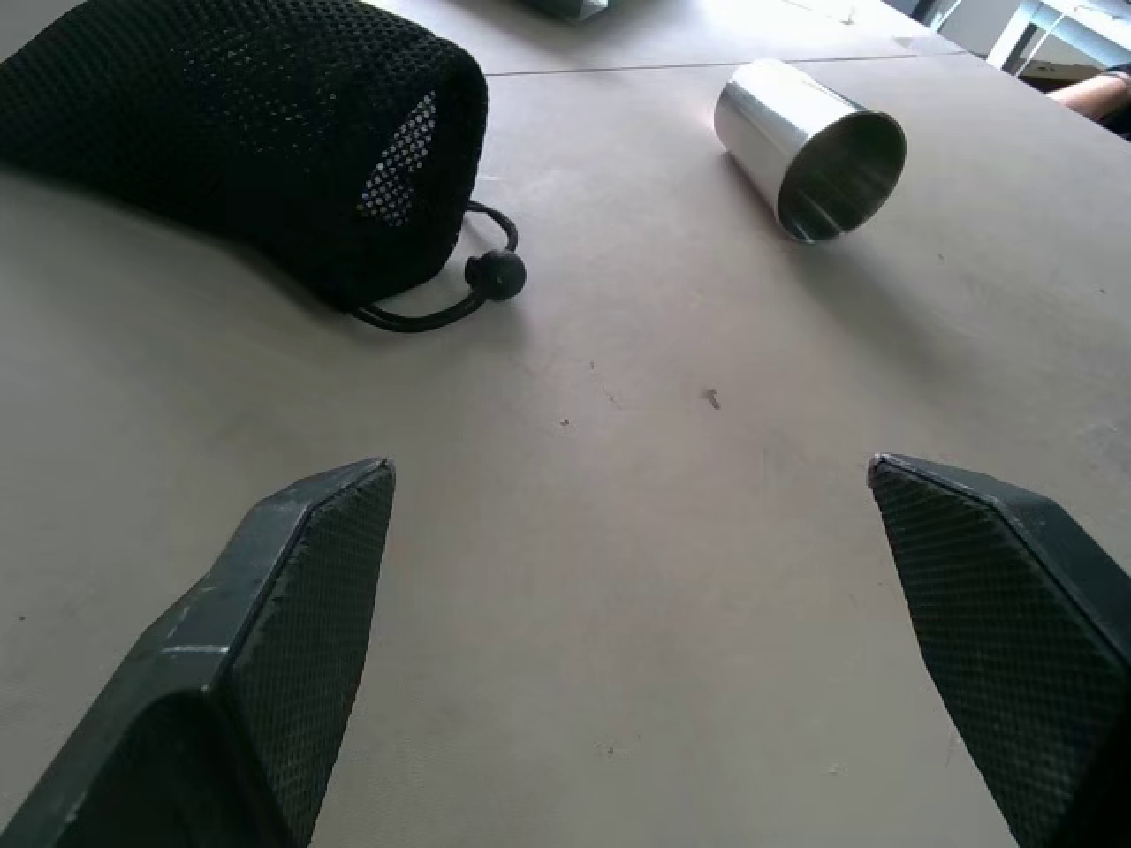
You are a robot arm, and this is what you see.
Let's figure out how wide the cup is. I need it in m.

0.053

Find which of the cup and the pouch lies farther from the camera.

cup

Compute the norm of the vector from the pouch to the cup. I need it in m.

0.203

